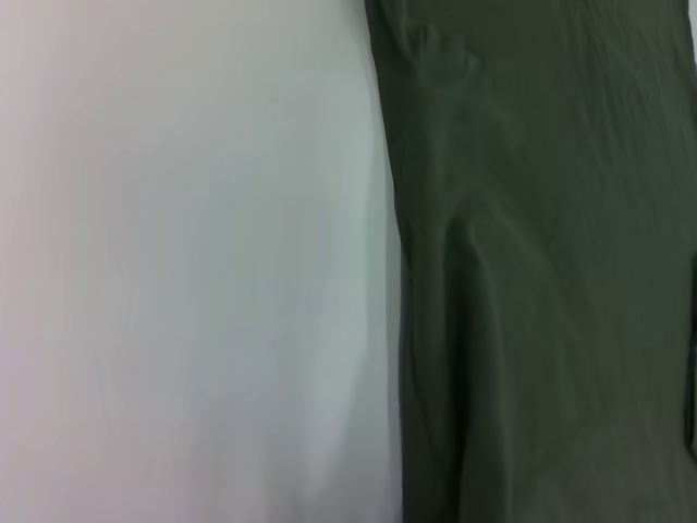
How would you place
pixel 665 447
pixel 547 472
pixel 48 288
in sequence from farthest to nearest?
pixel 665 447
pixel 547 472
pixel 48 288

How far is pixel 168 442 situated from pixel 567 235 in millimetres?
261

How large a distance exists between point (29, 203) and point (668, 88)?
0.560 m

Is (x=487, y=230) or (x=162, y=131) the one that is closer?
(x=162, y=131)

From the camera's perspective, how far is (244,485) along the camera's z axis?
7.04 inches

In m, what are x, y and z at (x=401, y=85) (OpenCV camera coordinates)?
(0.025, -0.075, 0.279)

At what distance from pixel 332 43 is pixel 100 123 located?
0.368ft

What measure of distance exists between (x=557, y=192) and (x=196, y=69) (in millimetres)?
227

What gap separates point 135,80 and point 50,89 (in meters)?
0.026

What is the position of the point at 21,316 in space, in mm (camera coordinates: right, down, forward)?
(-71, 12, 149)

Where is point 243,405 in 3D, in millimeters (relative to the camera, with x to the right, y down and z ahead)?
(-27, 39, 185)

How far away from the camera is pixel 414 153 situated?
0.274 metres

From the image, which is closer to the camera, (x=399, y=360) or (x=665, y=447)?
(x=399, y=360)

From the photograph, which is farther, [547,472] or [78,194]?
[547,472]

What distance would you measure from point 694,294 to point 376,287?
339 millimetres

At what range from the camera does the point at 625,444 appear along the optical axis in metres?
0.346

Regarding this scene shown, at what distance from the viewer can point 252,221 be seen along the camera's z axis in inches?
8.05

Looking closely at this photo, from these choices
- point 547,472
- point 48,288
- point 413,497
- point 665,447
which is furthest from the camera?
point 665,447

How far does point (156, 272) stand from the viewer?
0.176 metres

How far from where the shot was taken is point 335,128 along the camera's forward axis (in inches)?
9.67

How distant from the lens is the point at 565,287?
34.1 cm

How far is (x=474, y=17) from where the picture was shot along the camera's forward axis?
0.345 metres

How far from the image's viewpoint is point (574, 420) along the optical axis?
0.314m
